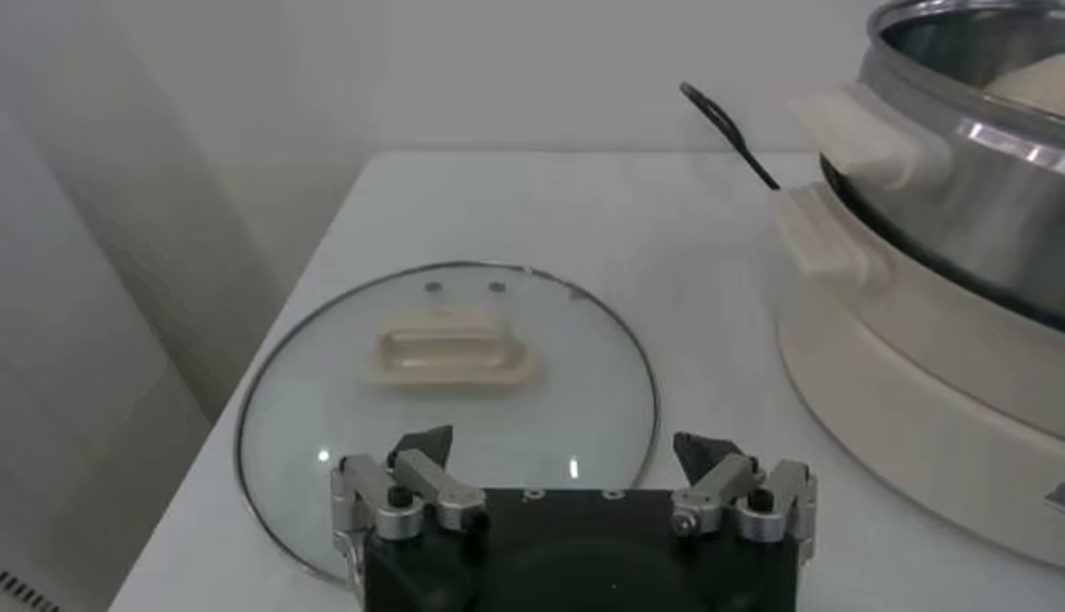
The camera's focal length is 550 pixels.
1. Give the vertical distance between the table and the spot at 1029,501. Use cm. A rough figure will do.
Roughly 5 cm.
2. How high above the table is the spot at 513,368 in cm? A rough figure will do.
Roughly 3 cm.
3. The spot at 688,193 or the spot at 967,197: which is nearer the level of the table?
The spot at 688,193.
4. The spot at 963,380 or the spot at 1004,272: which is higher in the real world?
The spot at 1004,272.
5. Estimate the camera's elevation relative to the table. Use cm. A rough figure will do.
Roughly 30 cm.
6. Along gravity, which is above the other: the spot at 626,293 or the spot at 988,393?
The spot at 988,393.
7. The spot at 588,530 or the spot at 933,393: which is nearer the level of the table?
The spot at 933,393.
